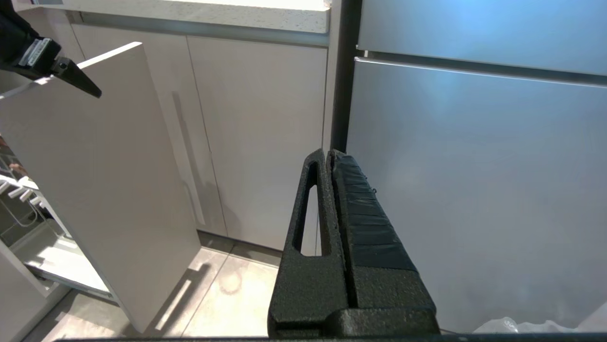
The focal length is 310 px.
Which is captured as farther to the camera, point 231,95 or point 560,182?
point 231,95

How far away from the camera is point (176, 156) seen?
0.865 metres

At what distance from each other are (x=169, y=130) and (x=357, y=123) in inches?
20.40

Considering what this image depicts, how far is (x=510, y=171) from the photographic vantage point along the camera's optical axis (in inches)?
20.03

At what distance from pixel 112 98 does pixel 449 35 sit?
0.548 meters

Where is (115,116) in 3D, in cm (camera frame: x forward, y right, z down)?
(54.1, -33.3, -9.7)

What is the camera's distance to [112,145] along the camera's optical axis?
0.553m

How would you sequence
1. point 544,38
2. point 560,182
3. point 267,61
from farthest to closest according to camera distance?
point 267,61 > point 560,182 > point 544,38

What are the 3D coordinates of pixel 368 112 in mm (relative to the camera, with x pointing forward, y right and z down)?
(531, 111, -102)

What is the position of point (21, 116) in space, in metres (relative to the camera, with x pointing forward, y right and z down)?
(0.400, -0.370, -0.071)

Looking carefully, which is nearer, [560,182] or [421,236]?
[560,182]

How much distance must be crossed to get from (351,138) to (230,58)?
0.297 metres

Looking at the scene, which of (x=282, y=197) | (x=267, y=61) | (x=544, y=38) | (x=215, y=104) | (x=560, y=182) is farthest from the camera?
(x=282, y=197)

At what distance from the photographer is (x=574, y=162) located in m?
0.465

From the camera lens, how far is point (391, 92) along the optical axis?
1.626 feet

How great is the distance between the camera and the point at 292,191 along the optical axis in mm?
800

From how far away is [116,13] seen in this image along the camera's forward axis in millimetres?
641

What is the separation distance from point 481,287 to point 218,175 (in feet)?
2.330

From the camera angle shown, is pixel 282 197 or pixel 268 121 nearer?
pixel 268 121

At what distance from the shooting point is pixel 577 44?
1.245ft

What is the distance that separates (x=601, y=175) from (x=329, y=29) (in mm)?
487

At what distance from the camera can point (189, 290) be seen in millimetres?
928

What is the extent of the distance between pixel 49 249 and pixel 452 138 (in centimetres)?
105.8
